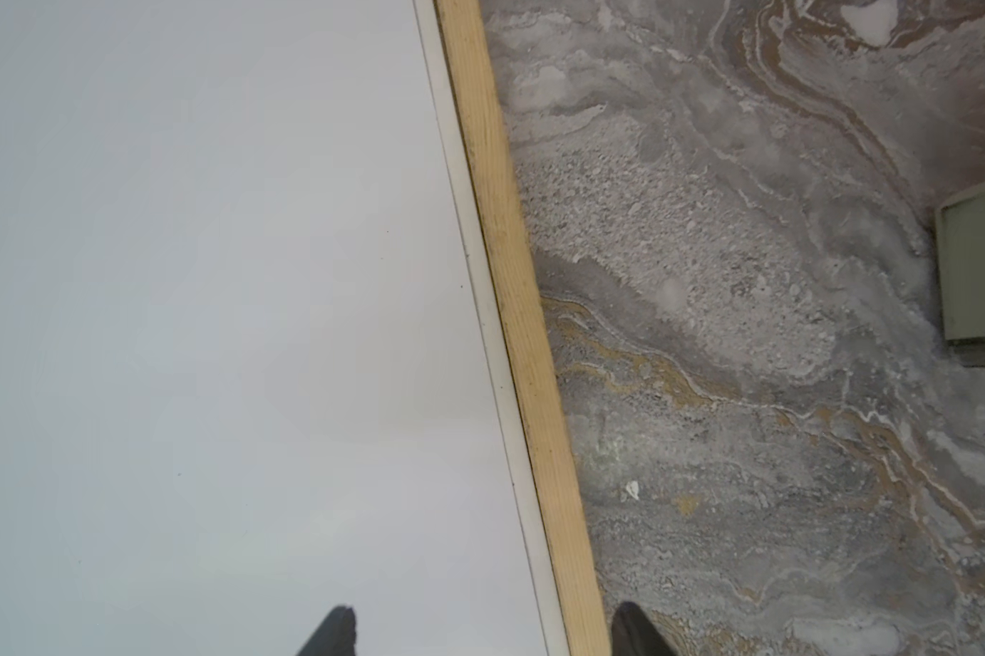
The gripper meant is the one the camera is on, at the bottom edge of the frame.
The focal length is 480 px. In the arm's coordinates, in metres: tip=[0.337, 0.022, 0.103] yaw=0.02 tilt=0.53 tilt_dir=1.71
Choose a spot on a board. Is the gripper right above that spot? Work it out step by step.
Board: at (175, 416)
Spot straight below the gripper: (494, 514)
Error right in the picture ≈ -0.126 m
Error up in the picture ≈ 0.036 m
Picture right, in the arm's axes = (cos(yaw), sin(yaw)) = (cos(0.02), sin(0.02)) = (1.000, 0.020)
Picture up, in the arm's axes = (-sin(yaw), cos(yaw)) = (-0.020, 1.000)
Move = error right · picture right + error up · picture up = -0.126 · (1.000, 0.020) + 0.036 · (-0.020, 1.000) = (-0.127, 0.033) m
Goal = tip + move = (0.337, 0.022) + (-0.127, 0.033) = (0.210, 0.055) m
Distance to move = √((-0.127)² + 0.033²) = 0.131 m
Lined up (within 0.02 m)? 0.131 ≥ 0.02, so no
